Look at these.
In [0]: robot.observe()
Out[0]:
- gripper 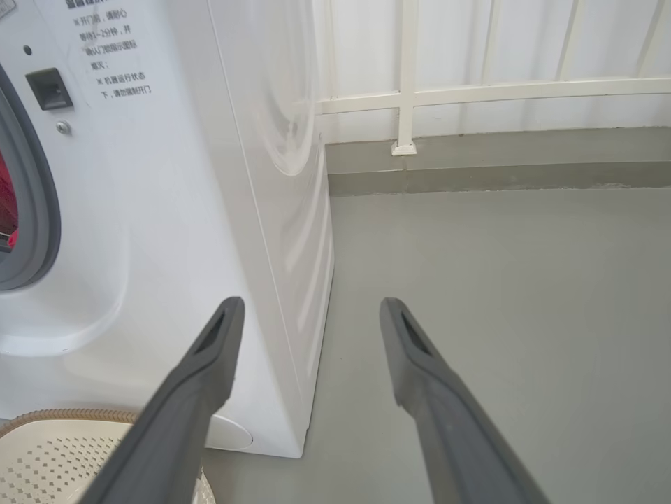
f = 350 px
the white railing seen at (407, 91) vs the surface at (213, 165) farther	white railing seen at (407, 91)
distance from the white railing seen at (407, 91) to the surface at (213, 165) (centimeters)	84.3
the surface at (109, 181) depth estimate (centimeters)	20.5
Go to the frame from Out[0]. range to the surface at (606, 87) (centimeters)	89.0
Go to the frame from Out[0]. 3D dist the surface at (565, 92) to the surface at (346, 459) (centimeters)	98.3
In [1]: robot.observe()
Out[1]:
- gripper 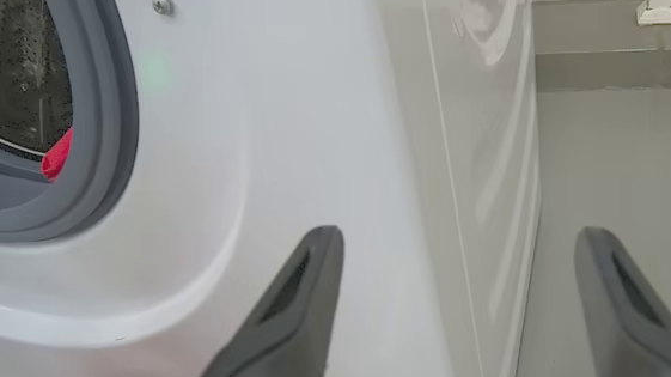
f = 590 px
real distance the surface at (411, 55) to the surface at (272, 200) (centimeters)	9.2
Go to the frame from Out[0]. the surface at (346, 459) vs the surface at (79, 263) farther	surface at (346, 459)
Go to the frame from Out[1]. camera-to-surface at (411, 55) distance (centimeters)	21.9
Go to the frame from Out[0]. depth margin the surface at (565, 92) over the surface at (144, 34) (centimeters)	75.4
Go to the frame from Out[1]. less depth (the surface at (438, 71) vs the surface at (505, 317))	surface at (438, 71)
